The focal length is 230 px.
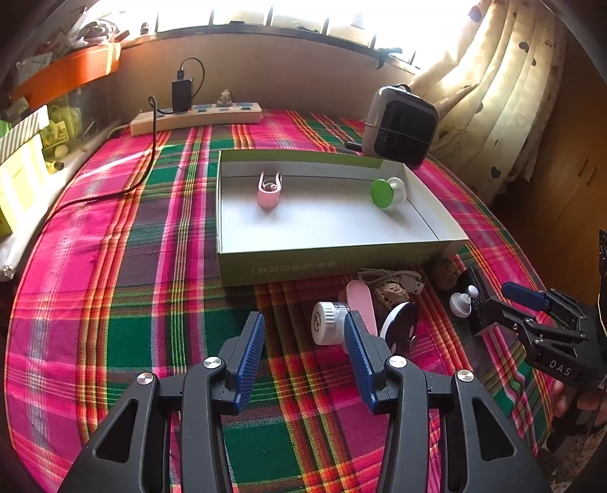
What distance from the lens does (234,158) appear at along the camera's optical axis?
22.4 centimetres

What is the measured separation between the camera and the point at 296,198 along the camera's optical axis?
0.24 meters

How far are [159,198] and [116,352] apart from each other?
0.16 meters

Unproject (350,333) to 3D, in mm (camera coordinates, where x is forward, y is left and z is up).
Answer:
(98, -20, -33)

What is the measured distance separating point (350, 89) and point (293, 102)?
0.16 meters

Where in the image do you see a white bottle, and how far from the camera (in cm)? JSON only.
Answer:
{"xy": [324, 322], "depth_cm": 12.7}

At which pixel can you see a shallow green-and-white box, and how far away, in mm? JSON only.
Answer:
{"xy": [334, 262], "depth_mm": 163}

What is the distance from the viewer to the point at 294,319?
153mm

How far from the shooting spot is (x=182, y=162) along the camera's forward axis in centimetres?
25.2

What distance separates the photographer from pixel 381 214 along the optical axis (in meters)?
0.25

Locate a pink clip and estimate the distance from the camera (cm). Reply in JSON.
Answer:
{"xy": [269, 190], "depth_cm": 22.4}

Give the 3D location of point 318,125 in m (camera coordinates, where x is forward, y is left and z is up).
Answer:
(0.432, -0.032, 0.275)

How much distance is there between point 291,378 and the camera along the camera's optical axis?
0.417 ft

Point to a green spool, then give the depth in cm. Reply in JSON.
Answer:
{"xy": [387, 193], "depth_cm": 24.3}

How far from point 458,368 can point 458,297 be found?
2.52 inches

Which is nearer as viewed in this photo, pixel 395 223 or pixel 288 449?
pixel 288 449

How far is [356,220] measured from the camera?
23.3cm

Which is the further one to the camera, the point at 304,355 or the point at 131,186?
the point at 131,186

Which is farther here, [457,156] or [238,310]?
[457,156]

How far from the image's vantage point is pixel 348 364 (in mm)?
139

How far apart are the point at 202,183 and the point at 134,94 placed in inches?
17.63
